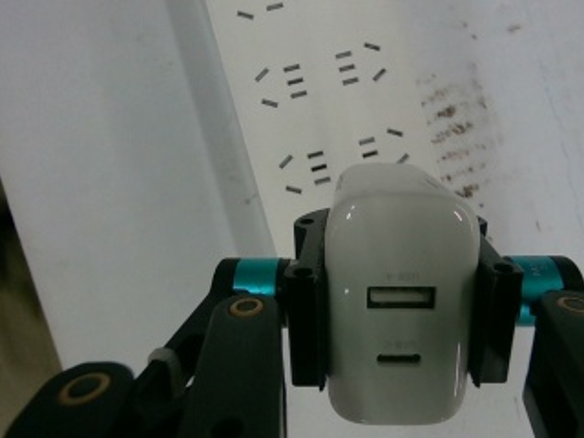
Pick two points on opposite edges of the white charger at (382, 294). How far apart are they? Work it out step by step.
Physical size ≈ 2.9 cm
Endpoints: (329, 294), (471, 294)
Apparent size = 471 - 329 = 142 px
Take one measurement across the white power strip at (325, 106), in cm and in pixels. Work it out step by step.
Physical size ≈ 8.4 cm
Endpoints: (242, 129), (413, 82)
Apparent size = √((413 - 242)² + (129 - 82)²) = 177 px
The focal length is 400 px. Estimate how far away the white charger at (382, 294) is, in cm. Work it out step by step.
Distance = focal length × physical size / apparent size = 400 × 2.9 / 142 = 8.2 cm
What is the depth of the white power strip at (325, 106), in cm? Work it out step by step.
Distance = focal length × physical size / apparent size = 400 × 8.4 / 177 = 19.0 cm
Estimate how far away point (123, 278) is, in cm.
21.4
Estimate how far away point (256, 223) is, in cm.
21.7
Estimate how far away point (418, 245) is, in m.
0.078
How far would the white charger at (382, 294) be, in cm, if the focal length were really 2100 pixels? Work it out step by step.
Distance = focal length × physical size / apparent size = 2100 × 2.9 / 142 = 42.9 cm
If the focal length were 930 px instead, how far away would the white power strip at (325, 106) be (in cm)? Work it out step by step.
Distance = focal length × physical size / apparent size = 930 × 8.4 / 177 = 44.1 cm
